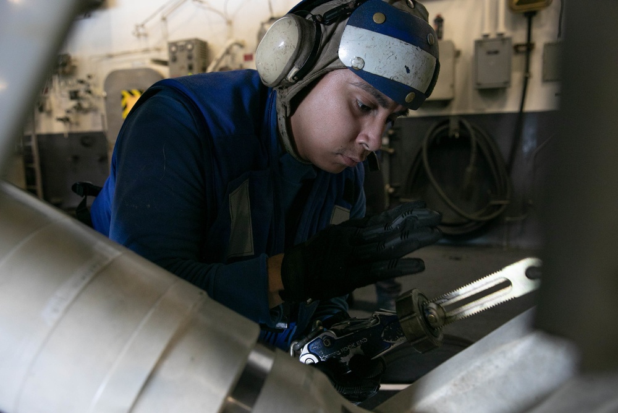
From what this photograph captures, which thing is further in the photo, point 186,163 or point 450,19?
point 450,19

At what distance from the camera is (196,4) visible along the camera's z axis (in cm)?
400

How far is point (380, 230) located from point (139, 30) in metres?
4.28

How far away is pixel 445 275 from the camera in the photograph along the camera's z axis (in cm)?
281

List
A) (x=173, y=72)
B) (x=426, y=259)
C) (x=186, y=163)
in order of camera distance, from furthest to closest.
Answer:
(x=173, y=72), (x=426, y=259), (x=186, y=163)

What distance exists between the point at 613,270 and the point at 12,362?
1.36 feet

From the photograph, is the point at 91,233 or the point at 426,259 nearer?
the point at 91,233

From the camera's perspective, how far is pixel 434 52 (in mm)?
927

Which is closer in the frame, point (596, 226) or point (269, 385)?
point (596, 226)

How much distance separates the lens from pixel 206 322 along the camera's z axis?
34 cm

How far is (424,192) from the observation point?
3684 millimetres

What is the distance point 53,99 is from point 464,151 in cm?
417

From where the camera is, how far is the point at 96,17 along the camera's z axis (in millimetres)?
4316

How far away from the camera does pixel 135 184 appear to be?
2.52ft

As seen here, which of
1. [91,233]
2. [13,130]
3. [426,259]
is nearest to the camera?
[13,130]

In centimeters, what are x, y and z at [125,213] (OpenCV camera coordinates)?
(-32, 1, 74)

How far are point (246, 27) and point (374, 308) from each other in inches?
108

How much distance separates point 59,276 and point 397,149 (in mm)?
3549

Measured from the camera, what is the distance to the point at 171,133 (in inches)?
32.7

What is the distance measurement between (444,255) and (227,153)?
8.88ft

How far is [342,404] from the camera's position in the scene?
395 mm

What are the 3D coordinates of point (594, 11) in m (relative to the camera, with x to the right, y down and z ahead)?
(0.17, -0.12, 0.26)

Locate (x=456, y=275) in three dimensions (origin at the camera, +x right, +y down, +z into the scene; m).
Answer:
(0.96, 0.45, 2.81)
